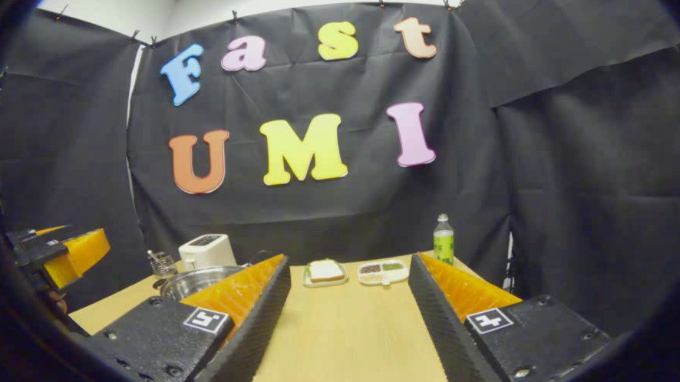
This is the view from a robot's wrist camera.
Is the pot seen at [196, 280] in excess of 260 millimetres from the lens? Yes
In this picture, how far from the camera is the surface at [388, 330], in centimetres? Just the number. 46.4
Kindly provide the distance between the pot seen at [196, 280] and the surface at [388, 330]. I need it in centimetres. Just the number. 50.8
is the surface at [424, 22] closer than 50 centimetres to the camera No
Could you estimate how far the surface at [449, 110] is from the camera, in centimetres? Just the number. 100.2
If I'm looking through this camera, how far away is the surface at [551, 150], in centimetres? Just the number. 64.7
